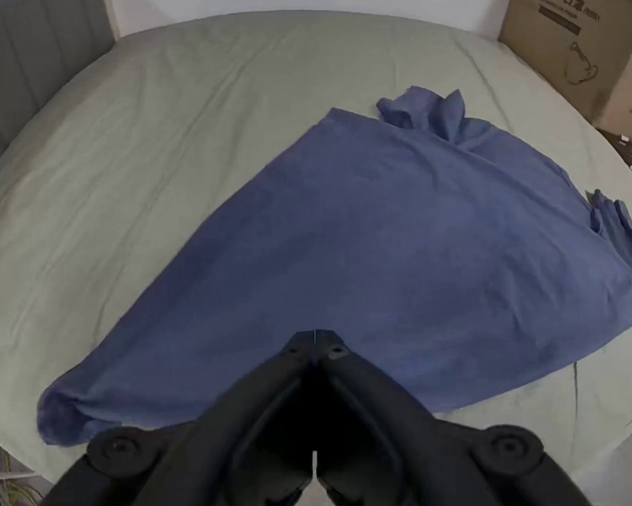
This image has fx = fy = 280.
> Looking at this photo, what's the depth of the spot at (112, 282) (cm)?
22.7 cm, roughly.
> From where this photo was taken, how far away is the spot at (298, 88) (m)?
I'd estimate 0.400 m.
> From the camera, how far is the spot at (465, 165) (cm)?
Estimated at 30.4 cm.
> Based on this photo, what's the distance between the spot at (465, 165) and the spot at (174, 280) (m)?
Just about 0.342 m.
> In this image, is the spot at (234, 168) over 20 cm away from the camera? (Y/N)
Y
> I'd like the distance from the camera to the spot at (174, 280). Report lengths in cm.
Estimated at 23.1 cm.
